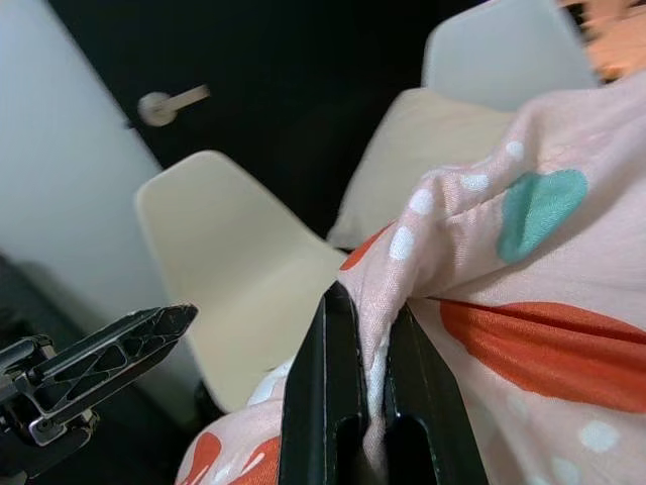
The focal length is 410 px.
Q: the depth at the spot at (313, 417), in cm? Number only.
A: 6.7
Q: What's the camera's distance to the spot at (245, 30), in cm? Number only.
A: 90.8
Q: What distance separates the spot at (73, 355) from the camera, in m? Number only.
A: 0.186
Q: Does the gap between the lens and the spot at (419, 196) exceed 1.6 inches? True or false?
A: True
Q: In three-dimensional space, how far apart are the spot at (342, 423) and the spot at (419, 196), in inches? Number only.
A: 2.1
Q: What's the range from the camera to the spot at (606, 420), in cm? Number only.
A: 9.4
